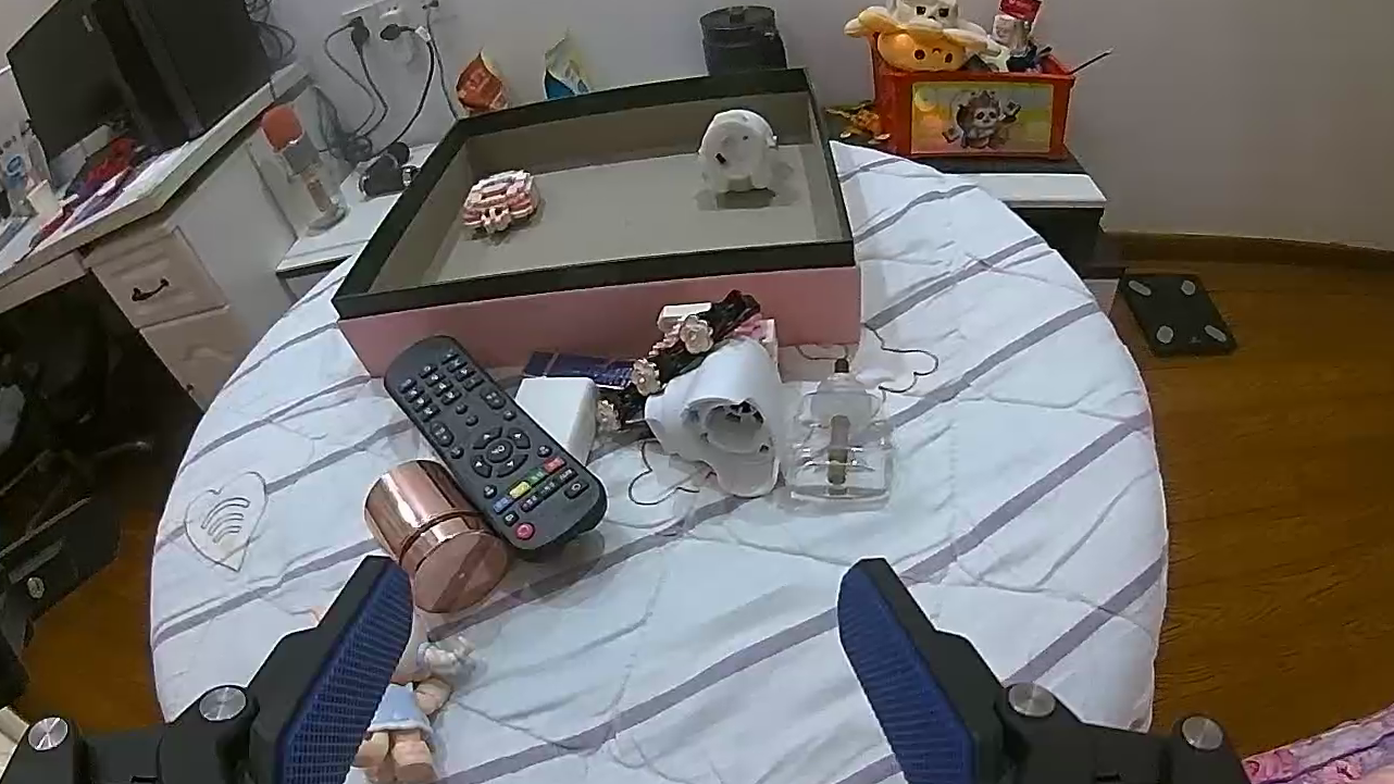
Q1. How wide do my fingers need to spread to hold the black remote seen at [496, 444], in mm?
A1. roughly 43 mm

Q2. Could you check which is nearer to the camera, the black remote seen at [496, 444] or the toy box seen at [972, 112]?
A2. the black remote

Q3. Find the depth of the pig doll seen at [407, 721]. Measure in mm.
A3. roughly 216 mm

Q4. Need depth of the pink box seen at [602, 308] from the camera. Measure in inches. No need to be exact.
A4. roughly 13 in

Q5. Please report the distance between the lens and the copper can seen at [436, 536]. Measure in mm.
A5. roughly 250 mm

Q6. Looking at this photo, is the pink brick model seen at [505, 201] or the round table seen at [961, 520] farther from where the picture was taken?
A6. the pink brick model

